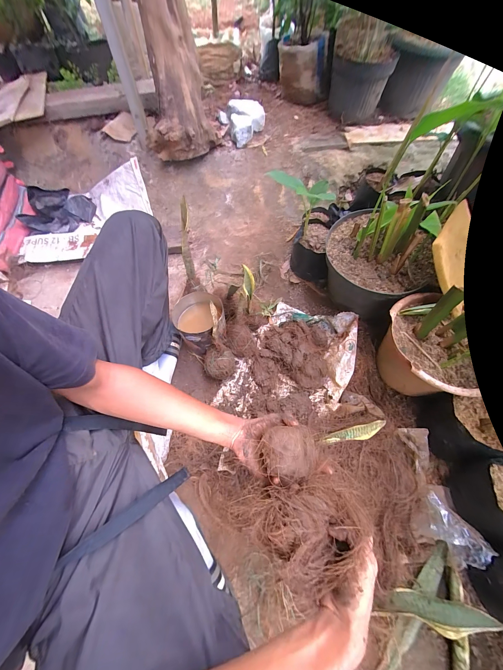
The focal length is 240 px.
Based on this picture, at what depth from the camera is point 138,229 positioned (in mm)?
507

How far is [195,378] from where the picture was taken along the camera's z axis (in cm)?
77.8

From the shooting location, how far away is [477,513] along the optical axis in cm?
52.5

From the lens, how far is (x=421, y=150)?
104.7 cm

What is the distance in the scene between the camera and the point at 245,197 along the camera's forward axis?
1.11 m

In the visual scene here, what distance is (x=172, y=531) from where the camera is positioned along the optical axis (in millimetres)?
378

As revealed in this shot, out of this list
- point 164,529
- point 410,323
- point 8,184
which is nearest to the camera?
point 164,529

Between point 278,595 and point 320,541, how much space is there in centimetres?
36.4

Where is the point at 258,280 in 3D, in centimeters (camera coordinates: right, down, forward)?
(2.8, -21.0, 92.7)

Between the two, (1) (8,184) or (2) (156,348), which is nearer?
(2) (156,348)

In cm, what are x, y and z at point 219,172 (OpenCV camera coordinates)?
(-14.3, -73.6, 109.1)

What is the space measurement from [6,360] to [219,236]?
3.218 ft

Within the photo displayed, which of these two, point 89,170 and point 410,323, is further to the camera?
point 89,170

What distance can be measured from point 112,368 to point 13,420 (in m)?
0.12

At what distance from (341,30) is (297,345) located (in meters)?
1.36

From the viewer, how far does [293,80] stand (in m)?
1.06

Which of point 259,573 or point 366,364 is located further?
point 366,364

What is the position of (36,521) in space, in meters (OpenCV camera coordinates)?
(-0.228, 0.198, 0.256)

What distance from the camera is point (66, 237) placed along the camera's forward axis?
1.05 metres

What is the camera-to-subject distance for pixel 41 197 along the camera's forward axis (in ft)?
3.53

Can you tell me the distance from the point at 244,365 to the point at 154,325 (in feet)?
1.08

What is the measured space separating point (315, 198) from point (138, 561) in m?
0.89

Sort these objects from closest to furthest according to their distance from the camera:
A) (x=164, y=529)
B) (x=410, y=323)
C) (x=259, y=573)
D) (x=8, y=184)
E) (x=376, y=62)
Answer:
(x=164, y=529) < (x=259, y=573) < (x=410, y=323) < (x=376, y=62) < (x=8, y=184)
